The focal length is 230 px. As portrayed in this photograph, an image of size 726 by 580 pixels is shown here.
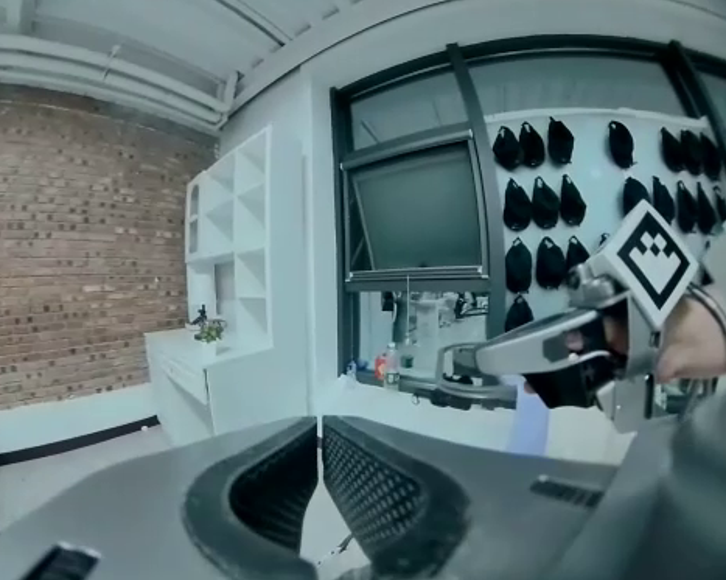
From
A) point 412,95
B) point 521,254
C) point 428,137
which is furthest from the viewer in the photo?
point 412,95

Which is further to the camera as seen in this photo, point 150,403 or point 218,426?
point 150,403

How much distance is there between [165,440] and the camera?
41.30 inches

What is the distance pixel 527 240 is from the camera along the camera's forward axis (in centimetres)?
114.8

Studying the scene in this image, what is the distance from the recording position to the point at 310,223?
128.9 centimetres

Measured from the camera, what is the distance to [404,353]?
160.9 centimetres

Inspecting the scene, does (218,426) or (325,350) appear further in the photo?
(325,350)

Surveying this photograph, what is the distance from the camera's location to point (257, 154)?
113.7cm

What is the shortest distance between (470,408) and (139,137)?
2.881m

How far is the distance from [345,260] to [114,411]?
76.87 inches

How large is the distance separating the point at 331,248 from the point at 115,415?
6.338ft

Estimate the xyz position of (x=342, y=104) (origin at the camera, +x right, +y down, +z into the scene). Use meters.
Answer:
(-0.105, -1.456, 1.573)

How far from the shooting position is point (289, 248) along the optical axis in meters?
1.147

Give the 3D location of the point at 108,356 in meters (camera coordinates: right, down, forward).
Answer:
(-1.672, 0.445, 0.960)

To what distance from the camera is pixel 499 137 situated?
3.680 ft

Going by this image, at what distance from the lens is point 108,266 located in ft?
3.256

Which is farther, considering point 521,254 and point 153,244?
point 153,244

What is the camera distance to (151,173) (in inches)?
48.28

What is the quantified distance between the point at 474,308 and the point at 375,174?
42.61 inches

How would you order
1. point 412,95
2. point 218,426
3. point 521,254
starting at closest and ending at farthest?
1. point 218,426
2. point 521,254
3. point 412,95

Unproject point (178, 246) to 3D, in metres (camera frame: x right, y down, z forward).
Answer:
(-1.433, -0.363, 1.467)

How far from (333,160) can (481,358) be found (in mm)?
1631

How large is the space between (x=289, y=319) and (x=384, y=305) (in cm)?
73.9
